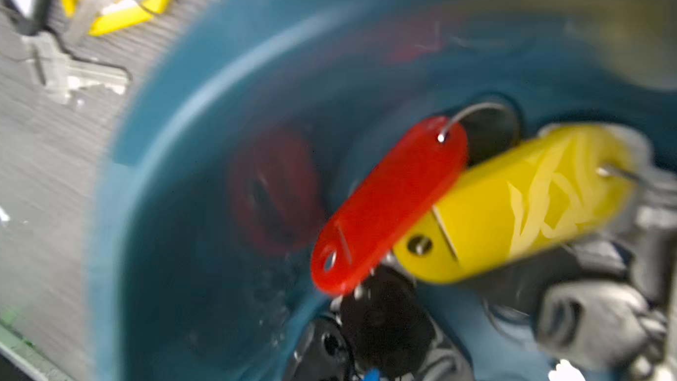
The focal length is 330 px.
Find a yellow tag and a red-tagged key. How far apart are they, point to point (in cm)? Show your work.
Yellow tag: pixel (535, 196), depth ≈ 6.7 cm
Red-tagged key: pixel (417, 160), depth ≈ 7.4 cm
Offset across the image ≈ 2.4 cm
Depth offset = 7.4 - 6.7 = 0.7 cm
Total distance = √(offset across the image² + depth offset²) = √(2.4² + 0.7²) = 2.5 cm
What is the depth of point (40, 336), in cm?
24.4
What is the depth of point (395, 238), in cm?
7.0
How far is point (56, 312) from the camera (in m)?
0.219
